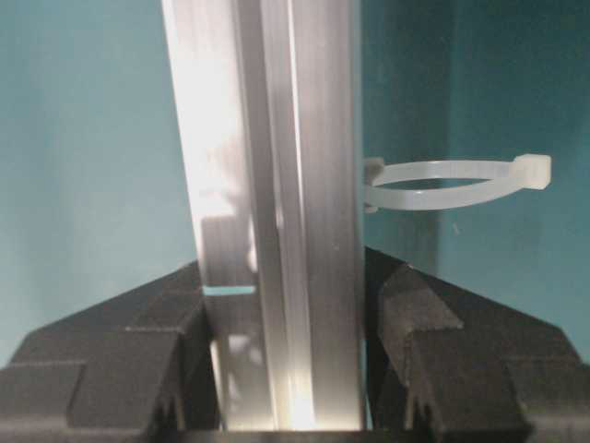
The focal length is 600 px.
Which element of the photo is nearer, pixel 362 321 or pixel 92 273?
pixel 362 321

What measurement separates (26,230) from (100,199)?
2.9 centimetres

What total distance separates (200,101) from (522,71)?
0.381ft

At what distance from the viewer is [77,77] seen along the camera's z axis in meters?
0.183

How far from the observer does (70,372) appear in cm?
8.0

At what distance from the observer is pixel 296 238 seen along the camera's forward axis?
112 mm

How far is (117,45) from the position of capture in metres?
0.178

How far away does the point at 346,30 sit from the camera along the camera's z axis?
100 millimetres

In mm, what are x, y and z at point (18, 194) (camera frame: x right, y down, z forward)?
(-91, -12, 200)

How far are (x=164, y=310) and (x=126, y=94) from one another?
103 mm

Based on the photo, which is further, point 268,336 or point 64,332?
point 268,336

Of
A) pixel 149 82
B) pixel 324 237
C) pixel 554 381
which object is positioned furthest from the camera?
pixel 149 82

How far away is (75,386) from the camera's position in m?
0.079

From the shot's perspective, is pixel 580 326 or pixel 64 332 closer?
pixel 64 332

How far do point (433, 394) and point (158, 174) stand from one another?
5.40 inches

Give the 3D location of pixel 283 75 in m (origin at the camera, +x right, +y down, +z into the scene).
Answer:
(-0.001, -0.027, 0.103)

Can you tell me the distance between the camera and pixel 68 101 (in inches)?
7.32

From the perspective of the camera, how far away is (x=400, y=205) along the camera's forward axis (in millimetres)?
154

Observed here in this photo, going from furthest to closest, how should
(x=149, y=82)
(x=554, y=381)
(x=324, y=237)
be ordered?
(x=149, y=82)
(x=324, y=237)
(x=554, y=381)

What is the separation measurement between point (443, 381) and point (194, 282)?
0.055 metres

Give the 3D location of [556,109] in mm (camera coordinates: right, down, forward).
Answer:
(81, -37, 184)

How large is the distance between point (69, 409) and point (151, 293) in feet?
0.115

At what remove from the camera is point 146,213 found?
0.203 m
